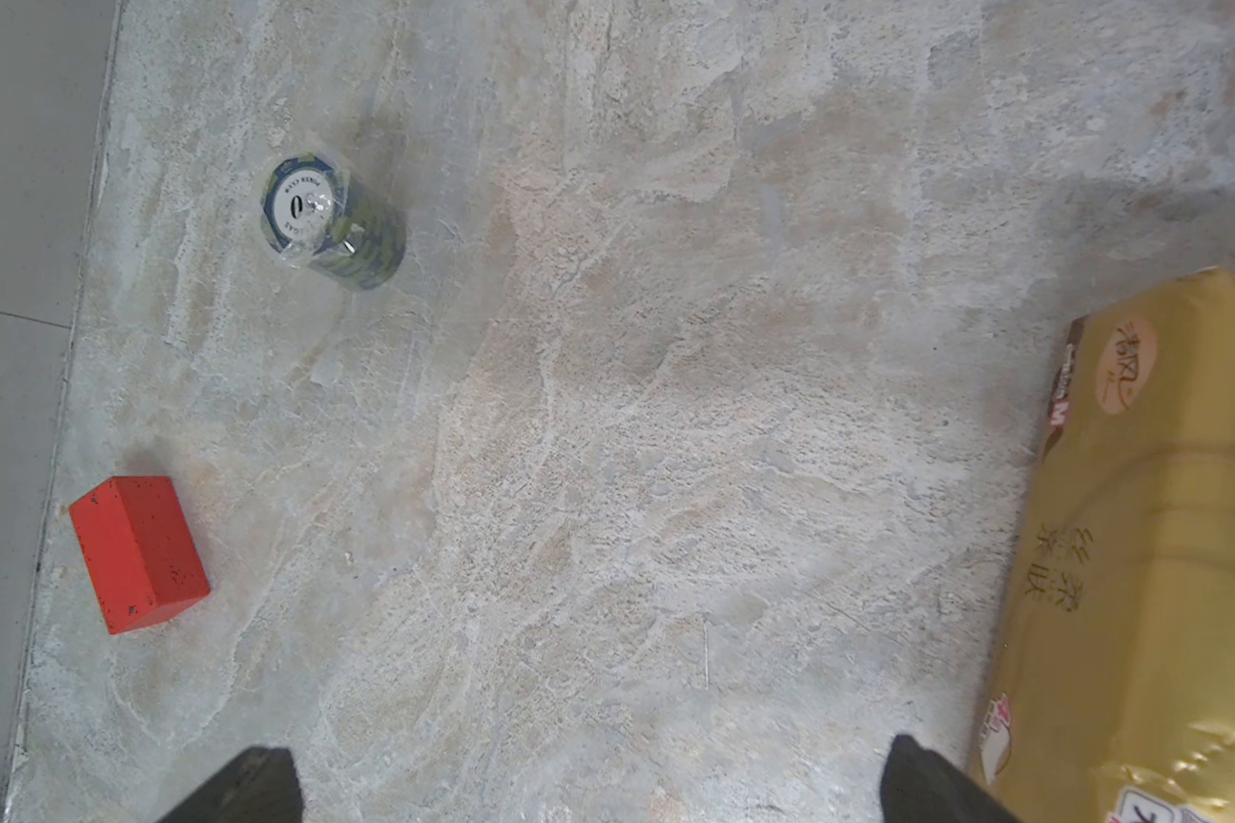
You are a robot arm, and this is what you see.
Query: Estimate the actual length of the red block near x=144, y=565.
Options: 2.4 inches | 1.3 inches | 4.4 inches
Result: 2.4 inches
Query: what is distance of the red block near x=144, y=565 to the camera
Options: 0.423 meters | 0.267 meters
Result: 0.267 meters
